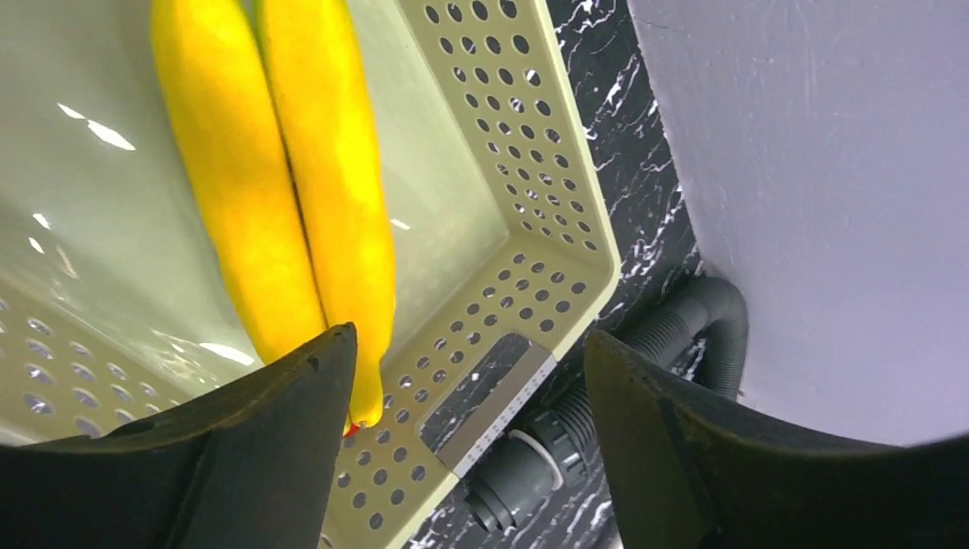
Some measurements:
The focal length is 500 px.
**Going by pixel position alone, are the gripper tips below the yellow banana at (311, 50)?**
yes

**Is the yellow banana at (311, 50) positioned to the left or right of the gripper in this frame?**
left

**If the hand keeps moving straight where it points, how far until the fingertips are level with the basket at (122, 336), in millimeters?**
27 millimetres

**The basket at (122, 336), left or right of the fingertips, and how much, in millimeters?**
141 millimetres left

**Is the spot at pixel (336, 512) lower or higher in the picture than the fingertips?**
lower

